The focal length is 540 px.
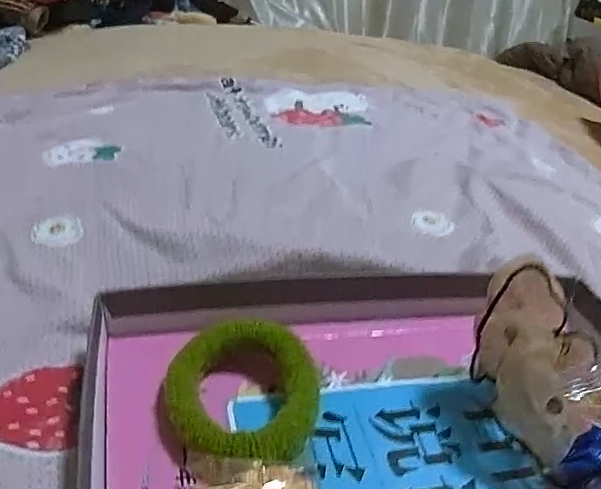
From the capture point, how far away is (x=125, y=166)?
44.1cm

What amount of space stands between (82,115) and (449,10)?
8.051 feet

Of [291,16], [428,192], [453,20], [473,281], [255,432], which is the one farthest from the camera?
[453,20]

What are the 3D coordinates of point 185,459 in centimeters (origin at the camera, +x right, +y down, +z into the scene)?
(-4.8, 9.1, 21.2)

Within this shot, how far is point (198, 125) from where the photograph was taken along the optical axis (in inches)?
21.83

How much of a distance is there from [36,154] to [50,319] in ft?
0.822

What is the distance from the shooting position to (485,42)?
2.672 meters

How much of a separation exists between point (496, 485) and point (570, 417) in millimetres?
47

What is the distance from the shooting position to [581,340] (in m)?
0.241

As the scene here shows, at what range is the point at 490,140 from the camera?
2.115 feet

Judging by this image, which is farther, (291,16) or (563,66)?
(291,16)

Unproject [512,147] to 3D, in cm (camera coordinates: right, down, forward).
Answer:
(26.5, -13.3, 63.8)

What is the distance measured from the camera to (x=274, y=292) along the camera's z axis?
0.941 ft

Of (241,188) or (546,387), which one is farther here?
(241,188)

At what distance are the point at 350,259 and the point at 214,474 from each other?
184 mm

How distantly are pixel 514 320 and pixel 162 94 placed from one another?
21.47 inches

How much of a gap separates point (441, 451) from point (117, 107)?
525mm

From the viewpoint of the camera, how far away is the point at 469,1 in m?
2.533

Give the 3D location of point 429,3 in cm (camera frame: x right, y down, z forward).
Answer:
(66.3, -124.4, 247.8)

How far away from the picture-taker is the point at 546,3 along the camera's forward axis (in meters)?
2.641

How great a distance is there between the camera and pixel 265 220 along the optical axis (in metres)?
0.378

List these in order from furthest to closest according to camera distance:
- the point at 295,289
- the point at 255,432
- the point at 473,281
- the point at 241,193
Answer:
1. the point at 241,193
2. the point at 473,281
3. the point at 295,289
4. the point at 255,432

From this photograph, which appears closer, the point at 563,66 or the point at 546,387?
the point at 546,387
